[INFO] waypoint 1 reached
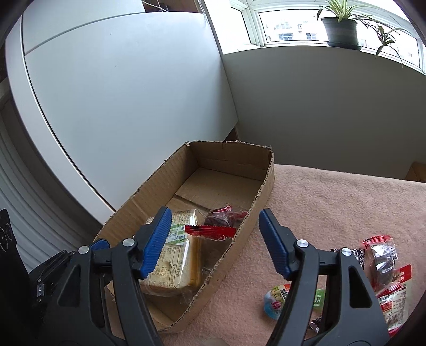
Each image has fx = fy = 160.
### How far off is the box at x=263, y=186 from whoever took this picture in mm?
It's roughly 168 mm from the lens.

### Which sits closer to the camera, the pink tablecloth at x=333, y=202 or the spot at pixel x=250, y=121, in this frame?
The pink tablecloth at x=333, y=202, I think.

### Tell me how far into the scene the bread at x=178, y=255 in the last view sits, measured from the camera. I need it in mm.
Close to 156 mm.

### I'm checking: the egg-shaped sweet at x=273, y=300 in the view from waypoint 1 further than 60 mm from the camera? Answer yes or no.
Yes.

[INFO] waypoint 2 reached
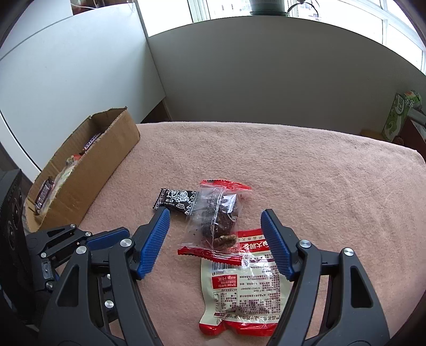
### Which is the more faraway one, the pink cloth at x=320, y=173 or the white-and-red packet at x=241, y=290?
The pink cloth, it's more distant.

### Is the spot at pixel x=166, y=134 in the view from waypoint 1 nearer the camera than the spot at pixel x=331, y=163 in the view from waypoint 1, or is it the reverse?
The spot at pixel x=166, y=134 in the view from waypoint 1 sits closer.

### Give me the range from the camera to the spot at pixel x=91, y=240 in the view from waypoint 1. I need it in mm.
Roughly 331 mm.

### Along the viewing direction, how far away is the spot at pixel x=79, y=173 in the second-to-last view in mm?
About 211 mm from the camera.

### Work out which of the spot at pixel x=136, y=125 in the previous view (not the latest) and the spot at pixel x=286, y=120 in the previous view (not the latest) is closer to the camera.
The spot at pixel x=136, y=125 in the previous view (not the latest), it seems.

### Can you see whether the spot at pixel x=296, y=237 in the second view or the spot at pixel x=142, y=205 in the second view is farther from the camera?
The more distant is the spot at pixel x=142, y=205 in the second view.

